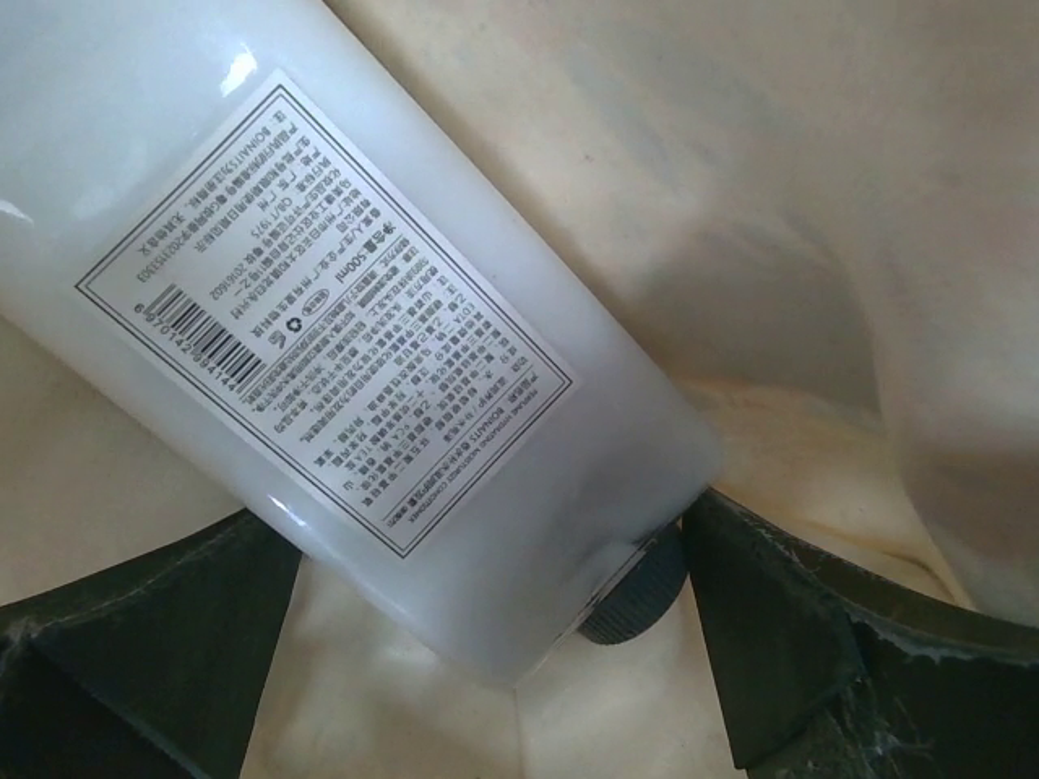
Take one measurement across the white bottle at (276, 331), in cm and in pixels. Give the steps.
Actual span: about 6.8 cm
Edges: (171, 442), (453, 146)
Span in pixels = sqrt((453 - 171)^2 + (442 - 146)^2) = 409 px
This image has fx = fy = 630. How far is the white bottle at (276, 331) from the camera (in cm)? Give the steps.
Distance from the camera = focal length * actual span / span in pixels = 630 * 6.8 / 409 = 10.5 cm
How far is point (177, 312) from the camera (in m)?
0.099
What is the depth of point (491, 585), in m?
0.118
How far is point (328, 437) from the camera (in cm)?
10.7
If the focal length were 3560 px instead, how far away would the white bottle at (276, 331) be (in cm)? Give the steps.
Distance from the camera = focal length * actual span / span in pixels = 3560 * 6.8 / 409 = 59.2 cm
